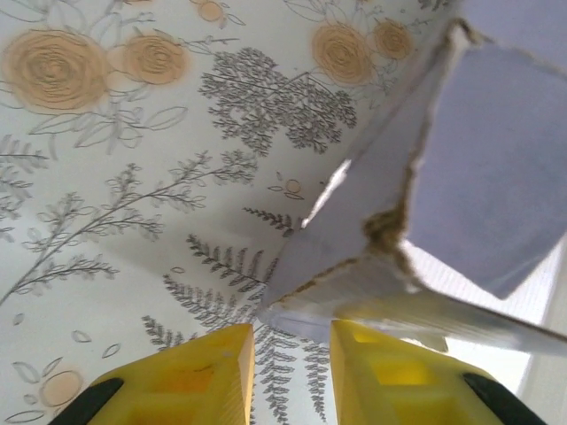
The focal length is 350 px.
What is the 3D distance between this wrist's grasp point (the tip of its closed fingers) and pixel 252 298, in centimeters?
6.5

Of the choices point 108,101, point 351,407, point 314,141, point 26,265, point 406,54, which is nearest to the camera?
point 351,407

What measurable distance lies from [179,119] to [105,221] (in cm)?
5.7

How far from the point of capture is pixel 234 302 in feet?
0.501

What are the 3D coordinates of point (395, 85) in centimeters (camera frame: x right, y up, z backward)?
(6.8, 7.9, -21.3)

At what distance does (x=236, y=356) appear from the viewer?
0.236 feet

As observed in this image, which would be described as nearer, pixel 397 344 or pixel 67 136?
pixel 397 344

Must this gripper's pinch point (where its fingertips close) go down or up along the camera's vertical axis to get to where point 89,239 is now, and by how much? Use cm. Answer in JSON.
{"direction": "up", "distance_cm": 2.4}

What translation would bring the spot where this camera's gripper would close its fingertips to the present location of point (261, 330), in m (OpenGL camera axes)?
(-0.013, -0.018, -0.061)

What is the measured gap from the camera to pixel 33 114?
142 mm

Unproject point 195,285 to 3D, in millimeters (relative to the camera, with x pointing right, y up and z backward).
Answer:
(-39, -31, -149)

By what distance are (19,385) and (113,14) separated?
161 mm

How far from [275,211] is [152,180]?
5.8cm

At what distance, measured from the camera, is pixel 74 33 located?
6.07 inches

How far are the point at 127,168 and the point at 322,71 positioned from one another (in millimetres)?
118

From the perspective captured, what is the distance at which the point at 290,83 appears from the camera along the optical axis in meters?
0.187

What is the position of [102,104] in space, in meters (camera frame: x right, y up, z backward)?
(-0.082, 0.048, -0.152)

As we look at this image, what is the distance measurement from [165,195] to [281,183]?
0.055m

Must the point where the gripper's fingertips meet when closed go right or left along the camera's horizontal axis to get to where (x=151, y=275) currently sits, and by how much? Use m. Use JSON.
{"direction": "left", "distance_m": 0.058}

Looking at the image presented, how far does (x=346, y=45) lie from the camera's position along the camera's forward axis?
8.13 inches

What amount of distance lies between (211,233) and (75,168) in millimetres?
62

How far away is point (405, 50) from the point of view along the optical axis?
222mm

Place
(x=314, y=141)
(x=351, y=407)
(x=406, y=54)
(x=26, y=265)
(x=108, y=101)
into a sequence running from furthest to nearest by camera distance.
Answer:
1. (x=406, y=54)
2. (x=314, y=141)
3. (x=108, y=101)
4. (x=26, y=265)
5. (x=351, y=407)

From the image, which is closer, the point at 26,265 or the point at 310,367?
the point at 26,265

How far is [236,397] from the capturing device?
0.226 ft

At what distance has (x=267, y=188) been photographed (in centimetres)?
17.0

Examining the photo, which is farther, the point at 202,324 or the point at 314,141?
the point at 314,141
